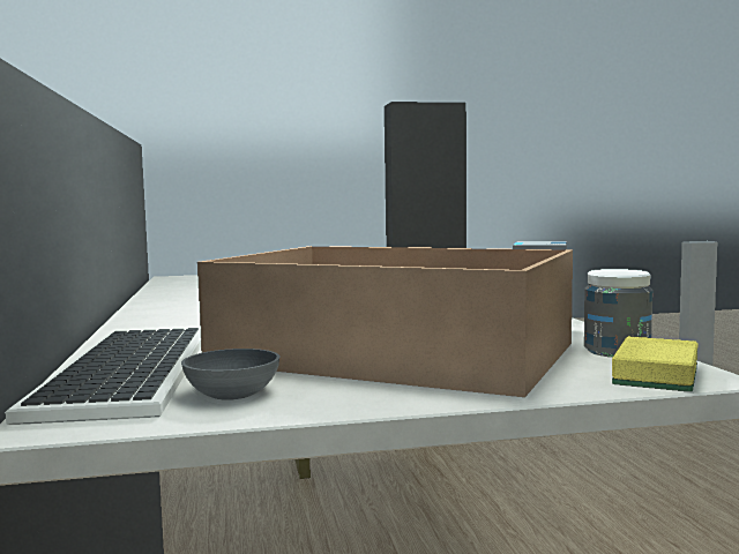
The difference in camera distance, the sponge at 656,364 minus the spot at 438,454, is -209cm.
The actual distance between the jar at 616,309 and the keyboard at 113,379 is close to 55cm.
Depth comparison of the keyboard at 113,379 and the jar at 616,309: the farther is the jar.
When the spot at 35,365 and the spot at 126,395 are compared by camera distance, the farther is the spot at 35,365.
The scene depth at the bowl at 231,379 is 64cm.
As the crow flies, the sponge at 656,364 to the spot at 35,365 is 65cm.
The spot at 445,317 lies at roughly 68cm from the camera.
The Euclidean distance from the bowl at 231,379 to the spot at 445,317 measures 21cm.
